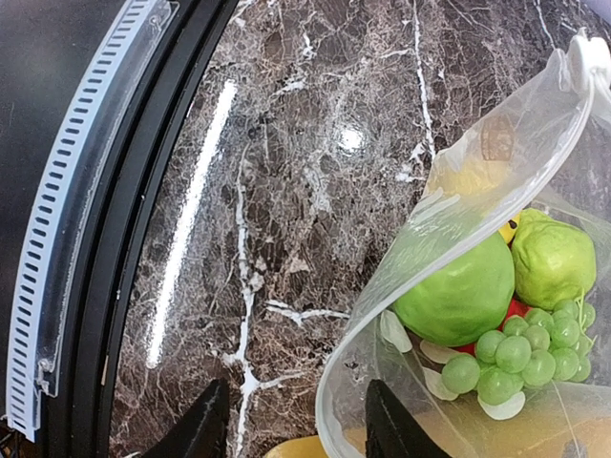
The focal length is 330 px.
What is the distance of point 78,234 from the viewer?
0.784ft

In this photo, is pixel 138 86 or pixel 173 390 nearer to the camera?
pixel 173 390

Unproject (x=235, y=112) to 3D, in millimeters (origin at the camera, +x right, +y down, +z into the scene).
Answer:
(-52, -99, 262)

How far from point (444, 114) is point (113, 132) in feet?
1.00

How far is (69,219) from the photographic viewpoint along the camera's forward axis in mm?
239

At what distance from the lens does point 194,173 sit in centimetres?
25.4

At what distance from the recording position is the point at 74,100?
0.822 ft

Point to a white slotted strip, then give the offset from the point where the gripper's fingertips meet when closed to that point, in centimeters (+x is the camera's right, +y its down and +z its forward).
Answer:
(40,223), offset (-23.5, -5.7, 14.3)

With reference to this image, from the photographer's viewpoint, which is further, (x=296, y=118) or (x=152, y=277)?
(x=296, y=118)

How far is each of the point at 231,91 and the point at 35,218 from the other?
217 millimetres

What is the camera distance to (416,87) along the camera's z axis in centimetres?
27.8

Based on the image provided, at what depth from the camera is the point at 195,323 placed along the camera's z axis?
24.1cm

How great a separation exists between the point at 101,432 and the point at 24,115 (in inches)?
12.73

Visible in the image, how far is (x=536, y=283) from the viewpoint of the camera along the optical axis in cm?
17.6

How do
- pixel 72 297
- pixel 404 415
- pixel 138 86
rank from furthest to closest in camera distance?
pixel 138 86, pixel 72 297, pixel 404 415

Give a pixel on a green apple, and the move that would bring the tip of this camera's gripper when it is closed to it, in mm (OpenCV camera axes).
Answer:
(457, 297), offset (80, -18, 54)

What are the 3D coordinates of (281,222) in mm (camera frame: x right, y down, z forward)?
(-12, -5, 255)

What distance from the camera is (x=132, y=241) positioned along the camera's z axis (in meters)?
0.25

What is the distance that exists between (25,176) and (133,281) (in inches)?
6.36
